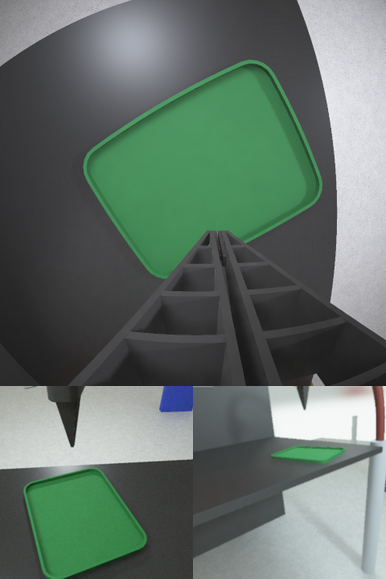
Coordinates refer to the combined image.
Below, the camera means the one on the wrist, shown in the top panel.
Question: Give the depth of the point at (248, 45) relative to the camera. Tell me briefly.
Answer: The camera sees the point at (248, 45) at a depth of 26.9 cm.

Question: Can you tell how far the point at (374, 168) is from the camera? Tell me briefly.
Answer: The point at (374, 168) lies at roughly 119.1 cm from the camera.

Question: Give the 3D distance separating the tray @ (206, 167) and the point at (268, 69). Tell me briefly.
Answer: The point at (268, 69) lies at a distance from the tray @ (206, 167) of about 16.5 cm.

